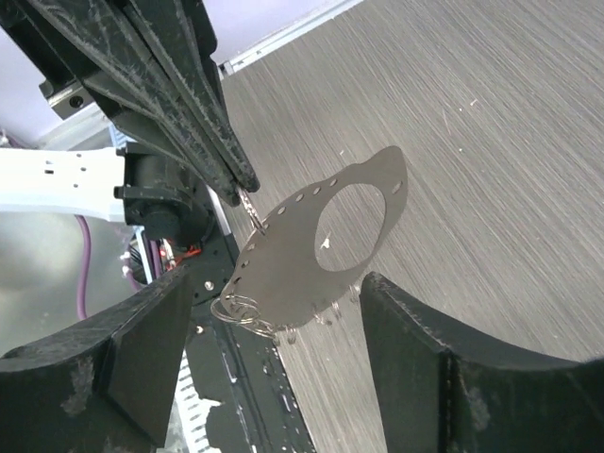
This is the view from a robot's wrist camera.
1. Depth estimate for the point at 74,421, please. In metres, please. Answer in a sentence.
The distance between the lens and the point at 74,421 is 0.065 metres.
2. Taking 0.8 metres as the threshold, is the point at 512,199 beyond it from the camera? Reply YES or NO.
NO.
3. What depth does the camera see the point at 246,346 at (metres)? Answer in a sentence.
Relative to the camera, the point at 246,346 sits at a depth of 0.453 metres.
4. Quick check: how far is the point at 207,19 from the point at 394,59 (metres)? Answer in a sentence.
The 3D distance between the point at 207,19 and the point at 394,59 comes to 0.428 metres.
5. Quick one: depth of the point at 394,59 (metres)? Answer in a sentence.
The distance between the camera and the point at 394,59 comes out to 0.553 metres.
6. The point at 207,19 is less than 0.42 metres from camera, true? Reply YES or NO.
YES.
